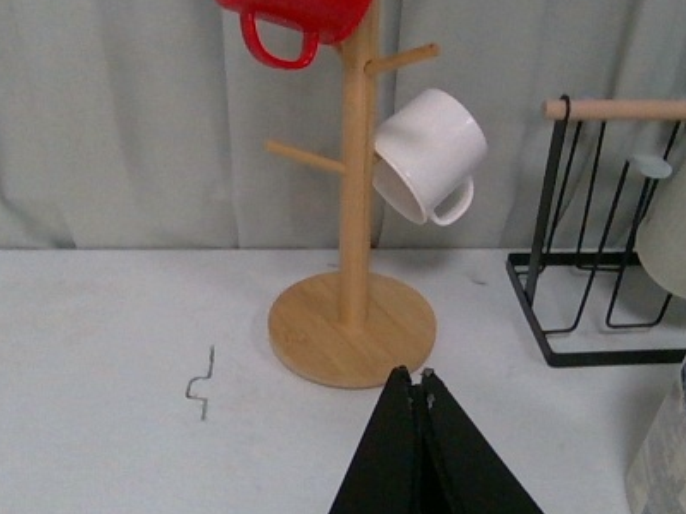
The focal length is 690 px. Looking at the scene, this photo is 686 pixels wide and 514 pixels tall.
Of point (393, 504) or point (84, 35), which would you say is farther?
point (84, 35)

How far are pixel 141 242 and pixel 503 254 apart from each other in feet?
1.065

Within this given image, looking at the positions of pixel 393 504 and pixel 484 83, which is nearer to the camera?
pixel 393 504

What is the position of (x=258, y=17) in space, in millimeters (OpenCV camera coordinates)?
(-45, -127, 358)

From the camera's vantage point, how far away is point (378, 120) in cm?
51.6

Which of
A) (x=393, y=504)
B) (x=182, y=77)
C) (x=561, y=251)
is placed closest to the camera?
(x=393, y=504)

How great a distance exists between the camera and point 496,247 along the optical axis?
62.8 centimetres

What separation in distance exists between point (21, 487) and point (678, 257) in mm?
437

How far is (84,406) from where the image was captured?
0.460 metres

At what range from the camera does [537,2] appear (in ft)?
1.553

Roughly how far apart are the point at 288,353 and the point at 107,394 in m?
0.127

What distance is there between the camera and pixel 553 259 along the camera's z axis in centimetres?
60.3

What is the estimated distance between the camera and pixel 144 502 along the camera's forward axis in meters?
0.402

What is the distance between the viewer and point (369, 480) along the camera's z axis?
0.247 feet

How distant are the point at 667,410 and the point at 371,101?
0.240 m

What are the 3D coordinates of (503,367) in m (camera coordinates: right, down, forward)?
(0.117, 0.080, 0.503)

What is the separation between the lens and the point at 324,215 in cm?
58.8

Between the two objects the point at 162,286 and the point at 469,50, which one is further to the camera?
the point at 162,286

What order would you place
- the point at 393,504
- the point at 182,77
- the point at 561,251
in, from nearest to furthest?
1. the point at 393,504
2. the point at 182,77
3. the point at 561,251

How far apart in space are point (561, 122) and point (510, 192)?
127 millimetres

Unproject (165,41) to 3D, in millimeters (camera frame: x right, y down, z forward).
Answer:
(-127, -154, 483)

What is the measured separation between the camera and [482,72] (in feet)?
1.648

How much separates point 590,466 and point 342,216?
0.224 metres
